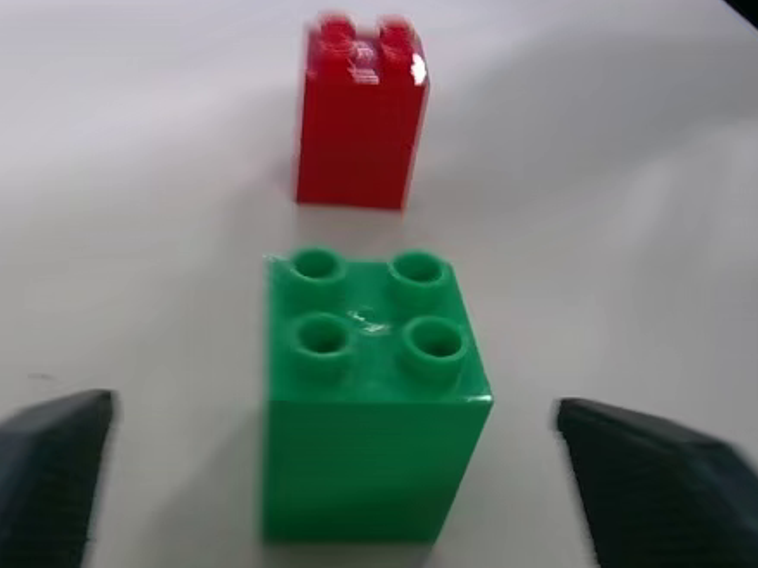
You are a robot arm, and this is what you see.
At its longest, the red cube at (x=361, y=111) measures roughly 5 cm.
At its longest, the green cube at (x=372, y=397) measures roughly 5 cm.
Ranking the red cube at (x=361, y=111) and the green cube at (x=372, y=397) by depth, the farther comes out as the red cube.
